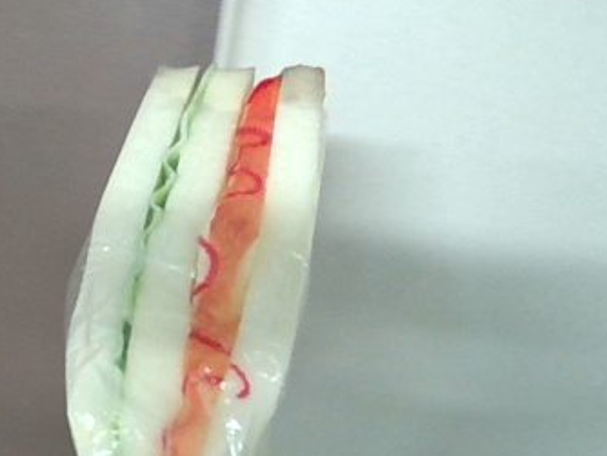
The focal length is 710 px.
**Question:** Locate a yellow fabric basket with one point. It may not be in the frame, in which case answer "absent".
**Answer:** absent

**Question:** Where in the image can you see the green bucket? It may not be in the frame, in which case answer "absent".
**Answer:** absent

**Question:** The wrapped sandwich seen at column 195, row 300 — depth? It may not be in the frame, in which case answer "absent".
**Answer:** 14.6 cm

